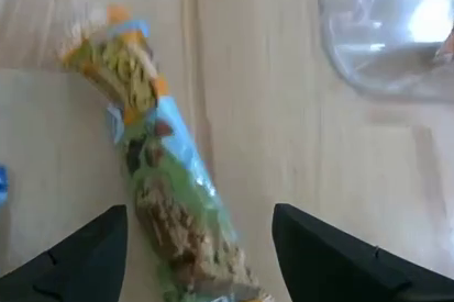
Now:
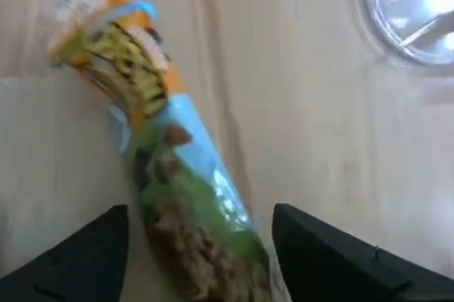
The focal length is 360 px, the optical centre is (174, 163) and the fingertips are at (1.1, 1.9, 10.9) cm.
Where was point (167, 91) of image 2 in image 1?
[156, 95]
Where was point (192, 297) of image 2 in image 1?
[171, 254]
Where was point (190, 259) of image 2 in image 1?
[170, 226]
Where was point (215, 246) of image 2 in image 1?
[190, 217]
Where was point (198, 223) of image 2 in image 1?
[177, 199]
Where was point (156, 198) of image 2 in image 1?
[145, 177]
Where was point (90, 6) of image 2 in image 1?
[96, 24]
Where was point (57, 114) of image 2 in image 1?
[62, 106]
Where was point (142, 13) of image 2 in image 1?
[137, 31]
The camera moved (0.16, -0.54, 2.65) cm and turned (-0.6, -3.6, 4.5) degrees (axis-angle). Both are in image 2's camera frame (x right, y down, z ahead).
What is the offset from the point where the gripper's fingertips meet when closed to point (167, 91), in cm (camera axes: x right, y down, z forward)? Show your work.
Same point in image 1: (156, 95)
Lens distortion: small
With the camera's turn undone = (156, 95) rotated by (0.6, 3.6, -4.5) degrees = (173, 92)
Parallax in x = 173 − 167 = 6 px, too small to triangulate
Estimated depth ≈ 9.5 cm
Right of the camera = (x − centre x) × depth / focal length = (167 − 174) × 9.5 / 360 = -0.2 cm
Down from the camera = (y − centre y) × depth / focal length = (91 − 163) × 9.5 / 360 = -1.9 cm
From the fingertips = (right, down, depth) − fingertips = (-0.2, -1.9, 9.5) − (1.1, 1.9, 10.9) = (-1.3, -3.8, -1.4) cm
Between the fingers? no
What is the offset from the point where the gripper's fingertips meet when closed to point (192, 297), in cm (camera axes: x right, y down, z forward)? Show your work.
Same point in image 1: (171, 254)
Lens distortion: small
With the camera's turn undone = (171, 254) rotated by (0.6, 3.6, -4.5) degrees = (201, 249)
Parallax in y = 249 − 297 = -48 px
Pixels from centre = 249 − 163 = 86 px
Depth = (focal length × move down − pixels from centre × move ahead) / parallax = (360 × (-0.54) − 86 × 2.65) / (-48) = (-194.4 − 227.9) / (-48) = -422.3 / (-48) = 8.8 cm
Right of the camera = (x − centre x) × depth / focal length = (192 − 174) × 8.8 / 360 = 0.4 cm
Down from the camera = (y − centre y) × depth / focal length = (297 − 163) × 8.8 / 360 = 3.3 cm
From the fingertips = (right, down, depth) − fingertips = (0.4, 3.3, 8.8) − (1.1, 1.9, 10.9) = (-0.7, 1.4, -2.1) cm
Between the fingers? yes
